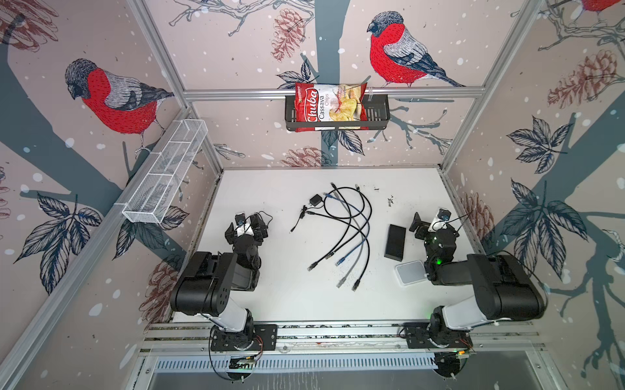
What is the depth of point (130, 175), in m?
0.719
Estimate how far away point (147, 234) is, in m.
0.778
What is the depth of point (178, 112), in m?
0.957
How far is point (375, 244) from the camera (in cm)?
94.9
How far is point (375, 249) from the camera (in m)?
0.943
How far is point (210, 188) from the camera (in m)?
1.221
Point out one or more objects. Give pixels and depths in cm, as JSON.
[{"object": "red cassava chips bag", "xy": [313, 102], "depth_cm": 90.8}, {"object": "white wire mesh shelf", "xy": [151, 198], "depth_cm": 72.4}]
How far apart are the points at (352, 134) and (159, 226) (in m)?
0.890
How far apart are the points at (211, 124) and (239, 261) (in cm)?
69.1
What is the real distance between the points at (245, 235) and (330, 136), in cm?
65.7
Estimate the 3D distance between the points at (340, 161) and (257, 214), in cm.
52.1
